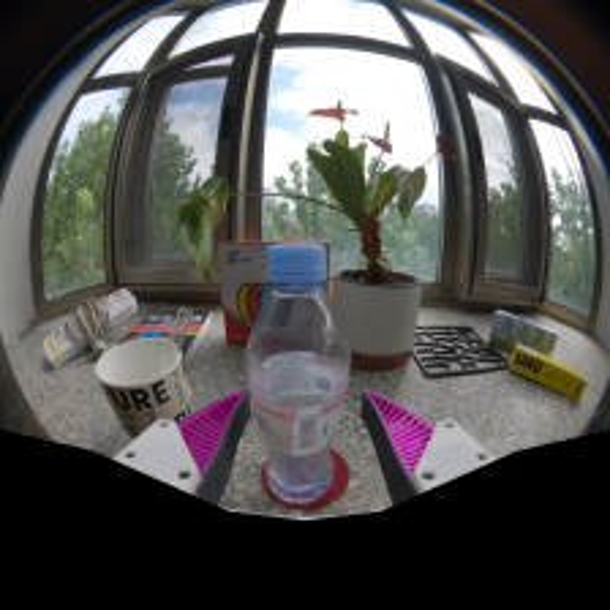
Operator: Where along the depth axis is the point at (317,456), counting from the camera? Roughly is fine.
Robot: 14 centimeters
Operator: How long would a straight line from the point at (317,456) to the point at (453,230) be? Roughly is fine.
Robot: 83 centimeters
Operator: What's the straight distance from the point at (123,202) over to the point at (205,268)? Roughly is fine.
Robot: 69 centimeters
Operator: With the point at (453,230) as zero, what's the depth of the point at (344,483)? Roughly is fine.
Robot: -50 centimeters
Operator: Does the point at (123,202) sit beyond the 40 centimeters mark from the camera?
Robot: yes
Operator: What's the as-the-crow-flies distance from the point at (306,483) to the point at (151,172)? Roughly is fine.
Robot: 103 centimeters
